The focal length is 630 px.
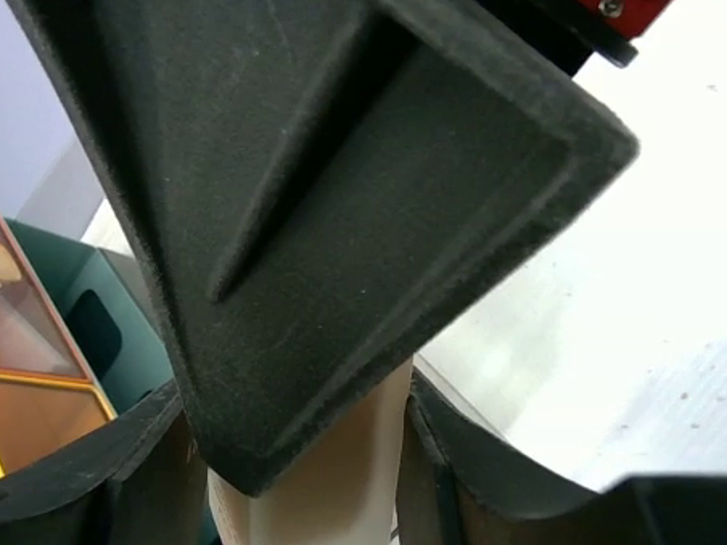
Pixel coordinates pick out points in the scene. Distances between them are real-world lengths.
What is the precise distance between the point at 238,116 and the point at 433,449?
54 mm

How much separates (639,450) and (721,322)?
3.08 inches

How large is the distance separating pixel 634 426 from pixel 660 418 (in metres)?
0.01

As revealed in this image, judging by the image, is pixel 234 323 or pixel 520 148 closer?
pixel 520 148

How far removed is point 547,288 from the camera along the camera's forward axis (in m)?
0.38

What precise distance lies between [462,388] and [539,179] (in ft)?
1.12

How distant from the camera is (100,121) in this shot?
72 millimetres

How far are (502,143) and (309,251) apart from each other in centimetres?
2.6

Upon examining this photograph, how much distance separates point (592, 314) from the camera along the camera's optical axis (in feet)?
1.19

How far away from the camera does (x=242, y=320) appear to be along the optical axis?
8.3 centimetres

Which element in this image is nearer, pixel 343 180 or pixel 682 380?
pixel 343 180

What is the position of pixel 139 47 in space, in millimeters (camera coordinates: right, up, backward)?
(-26, 26, -71)

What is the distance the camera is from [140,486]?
0.08 metres

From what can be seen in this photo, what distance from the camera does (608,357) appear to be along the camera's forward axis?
35.1cm

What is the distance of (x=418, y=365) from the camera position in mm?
404

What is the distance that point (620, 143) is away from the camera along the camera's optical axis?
0.05 metres

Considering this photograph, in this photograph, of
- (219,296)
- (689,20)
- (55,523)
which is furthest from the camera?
(689,20)

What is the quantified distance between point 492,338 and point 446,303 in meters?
0.33

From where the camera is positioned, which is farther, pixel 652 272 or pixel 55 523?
pixel 652 272

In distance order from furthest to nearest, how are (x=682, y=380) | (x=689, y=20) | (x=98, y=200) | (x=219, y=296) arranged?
(x=98, y=200) > (x=689, y=20) > (x=682, y=380) > (x=219, y=296)

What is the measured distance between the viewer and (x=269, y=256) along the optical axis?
0.08 metres

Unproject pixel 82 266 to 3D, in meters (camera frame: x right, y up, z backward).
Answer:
(-0.209, 0.005, -0.456)

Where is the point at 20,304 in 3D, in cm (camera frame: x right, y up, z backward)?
(-18.5, -1.7, -32.5)
